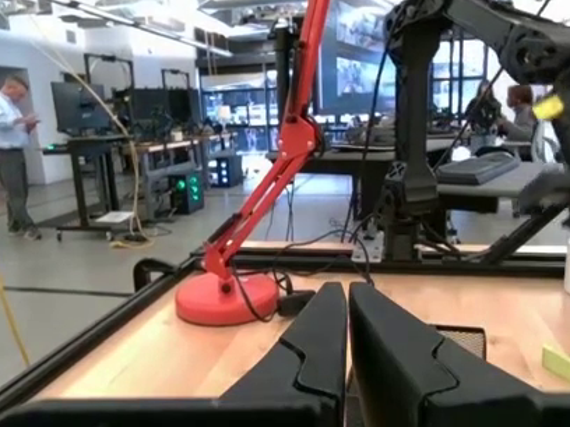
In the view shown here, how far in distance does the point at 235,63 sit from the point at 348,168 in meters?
4.411

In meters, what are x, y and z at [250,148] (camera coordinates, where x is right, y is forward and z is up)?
(-0.378, 5.108, 0.728)

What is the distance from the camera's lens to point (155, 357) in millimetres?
512

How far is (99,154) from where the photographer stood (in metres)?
4.119

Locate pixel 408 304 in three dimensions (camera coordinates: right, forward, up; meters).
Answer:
(0.169, 0.611, -0.125)

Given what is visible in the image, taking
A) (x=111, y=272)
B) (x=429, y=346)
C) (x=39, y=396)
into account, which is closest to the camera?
(x=429, y=346)

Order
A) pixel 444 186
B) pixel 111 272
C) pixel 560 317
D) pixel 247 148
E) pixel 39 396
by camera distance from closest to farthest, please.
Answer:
pixel 39 396, pixel 560 317, pixel 444 186, pixel 111 272, pixel 247 148

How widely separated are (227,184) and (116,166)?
3.992 ft

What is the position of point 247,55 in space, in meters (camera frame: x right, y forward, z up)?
(-0.417, 5.189, 1.809)

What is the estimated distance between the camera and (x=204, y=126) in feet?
16.572

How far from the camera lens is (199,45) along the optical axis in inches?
202.80

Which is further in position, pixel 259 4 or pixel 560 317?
pixel 259 4

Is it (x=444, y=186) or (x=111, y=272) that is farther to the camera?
(x=111, y=272)

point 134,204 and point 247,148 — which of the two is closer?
point 134,204

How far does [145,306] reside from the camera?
65.3cm

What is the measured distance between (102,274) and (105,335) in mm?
2924

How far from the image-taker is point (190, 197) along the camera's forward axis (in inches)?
189.16

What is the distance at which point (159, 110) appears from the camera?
460.5cm

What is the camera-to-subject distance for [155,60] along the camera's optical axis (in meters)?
5.334

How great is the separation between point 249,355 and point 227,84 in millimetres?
4975

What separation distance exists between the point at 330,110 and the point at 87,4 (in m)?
4.606

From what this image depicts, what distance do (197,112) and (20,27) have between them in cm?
237.0

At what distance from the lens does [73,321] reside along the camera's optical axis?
8.309ft
